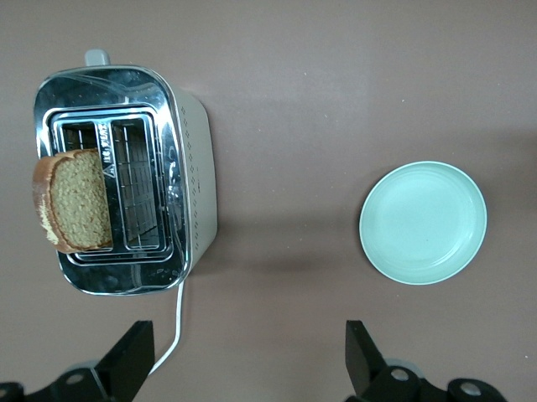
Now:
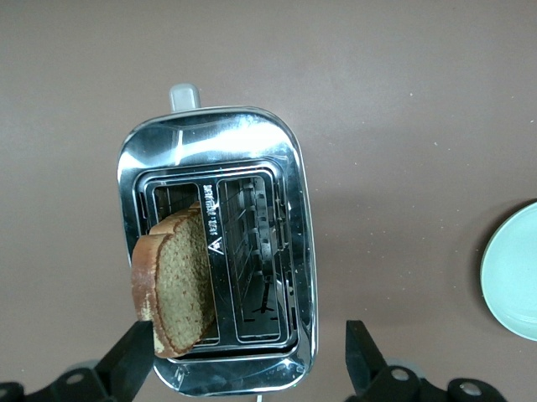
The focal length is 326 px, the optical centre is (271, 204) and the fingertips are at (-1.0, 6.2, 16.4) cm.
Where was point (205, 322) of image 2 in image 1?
[106, 237]
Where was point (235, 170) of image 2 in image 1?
[123, 113]
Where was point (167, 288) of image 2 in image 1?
[63, 196]
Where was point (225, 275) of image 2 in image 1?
[116, 195]
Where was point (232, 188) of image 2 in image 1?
[134, 134]
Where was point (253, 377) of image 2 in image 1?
[139, 278]
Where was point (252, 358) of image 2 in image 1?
[137, 262]
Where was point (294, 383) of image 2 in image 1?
[171, 284]
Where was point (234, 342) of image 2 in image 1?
[123, 249]
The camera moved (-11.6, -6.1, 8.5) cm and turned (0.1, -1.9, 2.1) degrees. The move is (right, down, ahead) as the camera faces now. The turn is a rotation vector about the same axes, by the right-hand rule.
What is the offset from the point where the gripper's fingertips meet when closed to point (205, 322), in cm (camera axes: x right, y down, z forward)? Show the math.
Match in image 1: (106, 237)
Lens distortion: small
With the camera's turn undone = (106, 237) rotated by (-0.1, 1.9, -2.1) degrees = (121, 243)
Disparity in x = 121 − 205 = -84 px
Pixels from centre = 121 − 271 = -150 px
Depth = (focal length × move right − pixels from centre × move ahead) / disparity = (326 × (-11.6) − (-150) × 8.5) / (-84) = (-3781.6 − (-1275)) / (-84) = -2506.6 / (-84) = 29.8 cm
Right of the camera = (x − centre x) × depth / focal length = (205 − 271) × 29.8 / 326 = -6.0 cm
Down from the camera = (y − centre y) × depth / focal length = (322 − 204) × 29.8 / 326 = 10.8 cm
From the fingertips = (right, down, depth) − fingertips = (-6.0, 10.8, 29.8) − (-1.0, 6.2, 16.4) = (-5.0, 4.6, 13.4) cm
Would closing now pinch that exact spot? no
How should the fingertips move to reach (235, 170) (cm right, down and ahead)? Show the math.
Match in image 1: (123, 113)
Lens distortion: small
With the camera's turn undone = (123, 113) rotated by (-0.1, 1.9, -2.1) degrees = (133, 120)
Disparity in x = 133 − 235 = -102 px
Pixels from centre = 133 − 271 = -138 px
Depth = (focal length × move right − pixels from centre × move ahead) / disparity = (326 × (-11.6) − (-138) × 8.5) / (-102) = (-3781.6 − (-1173)) / (-102) = -2608.6 / (-102) = 25.6 cm
Right of the camera = (x − centre x) × depth / focal length = (235 − 271) × 25.6 / 326 = -2.8 cm
Down from the camera = (y − centre y) × depth / focal length = (170 − 204) × 25.6 / 326 = -2.7 cm
From the fingertips = (right, down, depth) − fingertips = (-2.8, -2.7, 25.6) − (-1.0, 6.2, 16.4) = (-1.8, -8.9, 9.2) cm
Would closing now pinch that exact spot? no
